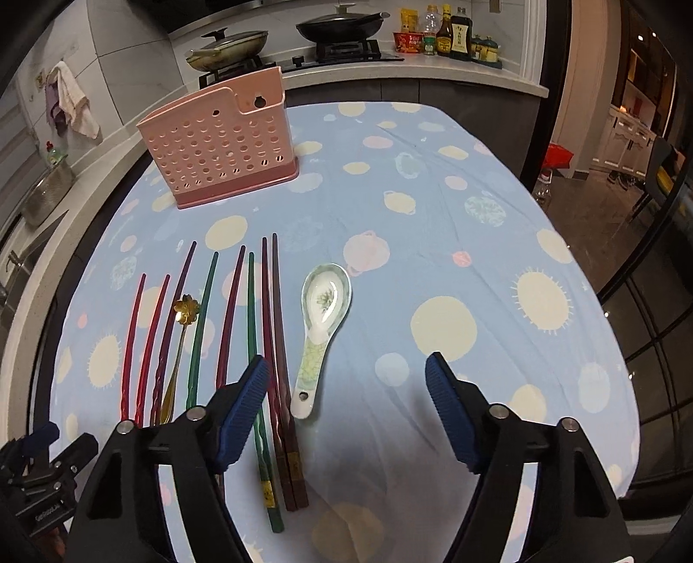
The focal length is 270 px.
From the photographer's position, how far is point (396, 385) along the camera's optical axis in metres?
0.172

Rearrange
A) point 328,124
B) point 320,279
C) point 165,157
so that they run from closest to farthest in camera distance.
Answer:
point 320,279 < point 165,157 < point 328,124

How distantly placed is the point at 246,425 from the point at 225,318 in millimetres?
145

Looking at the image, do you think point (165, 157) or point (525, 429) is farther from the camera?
point (165, 157)

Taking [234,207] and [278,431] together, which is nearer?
[278,431]

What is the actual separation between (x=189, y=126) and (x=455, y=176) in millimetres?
329

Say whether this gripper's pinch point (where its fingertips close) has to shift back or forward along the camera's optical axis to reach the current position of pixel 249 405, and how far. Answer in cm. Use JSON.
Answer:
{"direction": "back", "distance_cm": 4.2}

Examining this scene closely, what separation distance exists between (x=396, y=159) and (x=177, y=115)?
0.282m

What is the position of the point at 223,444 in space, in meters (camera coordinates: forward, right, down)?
(0.063, -0.036, 0.044)

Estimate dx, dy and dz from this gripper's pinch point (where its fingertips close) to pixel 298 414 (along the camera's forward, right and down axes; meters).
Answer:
(0.020, -0.031, 0.038)

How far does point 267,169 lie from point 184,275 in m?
0.163

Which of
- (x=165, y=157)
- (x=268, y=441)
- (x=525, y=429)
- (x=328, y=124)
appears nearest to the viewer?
(x=525, y=429)

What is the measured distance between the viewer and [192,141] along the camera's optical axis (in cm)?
24.0

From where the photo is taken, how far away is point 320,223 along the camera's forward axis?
26.3cm

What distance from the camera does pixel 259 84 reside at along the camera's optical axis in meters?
0.246

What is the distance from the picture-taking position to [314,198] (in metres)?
0.287

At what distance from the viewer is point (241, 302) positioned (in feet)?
0.718

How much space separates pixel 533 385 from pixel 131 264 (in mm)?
442

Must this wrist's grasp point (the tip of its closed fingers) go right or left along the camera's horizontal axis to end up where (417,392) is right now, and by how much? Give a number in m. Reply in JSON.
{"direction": "right", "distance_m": 0.046}

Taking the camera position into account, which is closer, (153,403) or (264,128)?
(153,403)

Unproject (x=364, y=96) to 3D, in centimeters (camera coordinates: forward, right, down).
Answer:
(63.4, 4.9, -57.0)

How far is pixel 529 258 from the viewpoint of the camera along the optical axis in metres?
0.223

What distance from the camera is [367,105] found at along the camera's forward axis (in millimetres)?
429

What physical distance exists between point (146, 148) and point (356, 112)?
571 mm

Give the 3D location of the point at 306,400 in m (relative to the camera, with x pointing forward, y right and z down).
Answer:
(0.154, -0.026, 0.067)

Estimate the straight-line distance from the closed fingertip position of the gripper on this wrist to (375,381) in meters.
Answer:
0.055

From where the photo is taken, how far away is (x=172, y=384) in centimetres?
17.9
